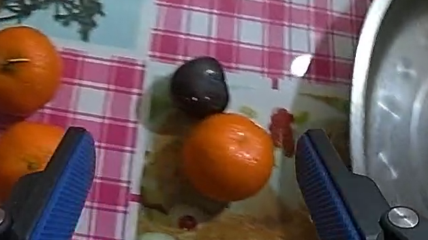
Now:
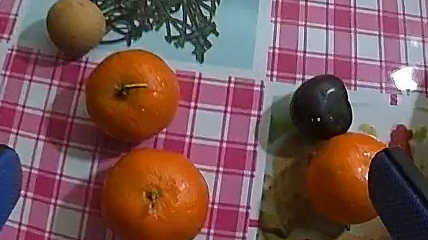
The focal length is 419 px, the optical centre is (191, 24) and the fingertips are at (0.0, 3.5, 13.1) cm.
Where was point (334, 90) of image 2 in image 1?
[211, 71]
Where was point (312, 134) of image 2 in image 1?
[190, 113]
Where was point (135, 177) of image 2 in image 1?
[17, 148]
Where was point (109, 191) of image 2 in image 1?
out of view
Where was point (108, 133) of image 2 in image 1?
out of view
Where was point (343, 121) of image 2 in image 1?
[219, 101]
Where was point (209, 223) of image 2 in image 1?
[93, 197]
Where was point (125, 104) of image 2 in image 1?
[9, 78]
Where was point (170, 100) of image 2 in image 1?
[51, 76]
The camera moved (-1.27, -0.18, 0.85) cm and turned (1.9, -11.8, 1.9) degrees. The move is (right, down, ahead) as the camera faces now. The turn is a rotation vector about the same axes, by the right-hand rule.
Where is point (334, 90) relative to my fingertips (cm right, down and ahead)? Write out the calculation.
In image 1: (211, 71)
Lens distortion: too large to triangulate
Depth by eye ~ 15.9 cm
Right of the camera ~ 5.7 cm
Down from the camera ~ 2.6 cm
From the fingertips = (right, down, depth) - fingertips = (5.7, 2.6, 15.9) - (0.0, 3.5, 13.1) = (5.7, -0.9, 2.8) cm
Between the fingers? no
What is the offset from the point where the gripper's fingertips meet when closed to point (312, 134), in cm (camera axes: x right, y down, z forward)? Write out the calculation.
In image 1: (190, 113)
Lens distortion: too large to triangulate
Depth by eye ~ 15.8 cm
Right of the camera ~ 4.8 cm
Down from the camera ~ 4.4 cm
From the fingertips = (right, down, depth) - fingertips = (4.8, 4.4, 15.8) - (0.0, 3.5, 13.1) = (4.8, 0.9, 2.7) cm
Between the fingers? no
